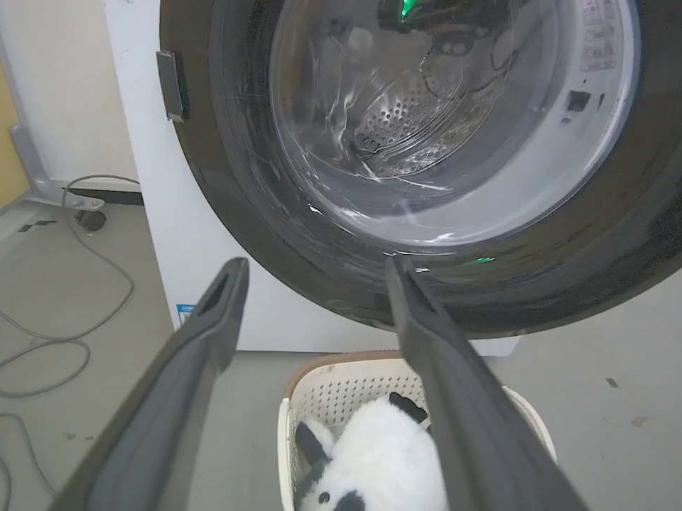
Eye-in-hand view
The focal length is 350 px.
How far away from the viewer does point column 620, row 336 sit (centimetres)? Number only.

79.1

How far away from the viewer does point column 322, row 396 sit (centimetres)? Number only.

49.8

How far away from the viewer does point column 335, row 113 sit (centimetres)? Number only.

40.8

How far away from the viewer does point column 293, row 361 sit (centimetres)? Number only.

63.4

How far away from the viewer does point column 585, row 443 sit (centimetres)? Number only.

58.2

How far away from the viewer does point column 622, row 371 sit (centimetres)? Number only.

71.4

